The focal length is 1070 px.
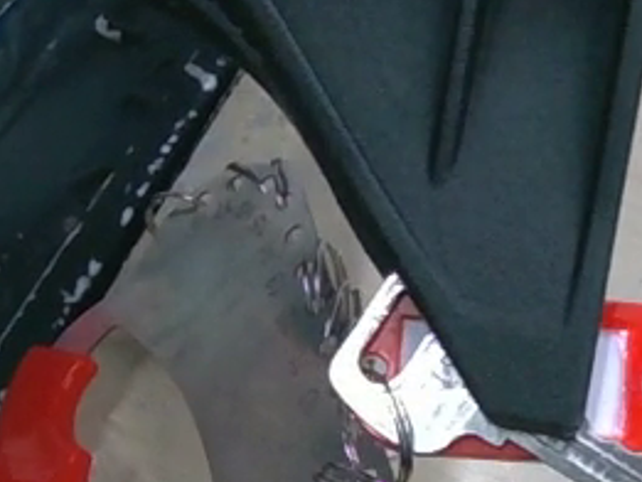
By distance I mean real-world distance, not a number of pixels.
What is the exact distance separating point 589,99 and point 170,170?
0.527 feet

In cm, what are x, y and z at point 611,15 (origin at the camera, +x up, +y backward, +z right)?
(3.0, -14.1, 3.9)

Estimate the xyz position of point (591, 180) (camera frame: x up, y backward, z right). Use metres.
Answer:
(0.008, -0.136, 0.035)

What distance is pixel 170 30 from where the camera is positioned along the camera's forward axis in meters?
0.31

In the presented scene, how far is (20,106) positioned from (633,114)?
7.65 inches

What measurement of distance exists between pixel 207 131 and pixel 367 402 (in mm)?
162

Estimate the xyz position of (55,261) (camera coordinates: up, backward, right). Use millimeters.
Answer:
(-5, -260, -61)

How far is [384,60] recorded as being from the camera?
0.478ft

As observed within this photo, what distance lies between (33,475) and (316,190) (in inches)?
4.06

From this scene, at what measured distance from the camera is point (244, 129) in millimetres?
295

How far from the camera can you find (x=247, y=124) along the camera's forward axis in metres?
0.30

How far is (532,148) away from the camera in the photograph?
0.14 m

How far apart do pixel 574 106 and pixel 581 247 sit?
1.9 centimetres

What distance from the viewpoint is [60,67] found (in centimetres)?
30.0

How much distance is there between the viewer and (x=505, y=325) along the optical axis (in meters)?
0.13

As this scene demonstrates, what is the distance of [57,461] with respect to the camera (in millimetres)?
218

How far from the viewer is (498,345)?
0.13 meters

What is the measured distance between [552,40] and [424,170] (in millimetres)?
24
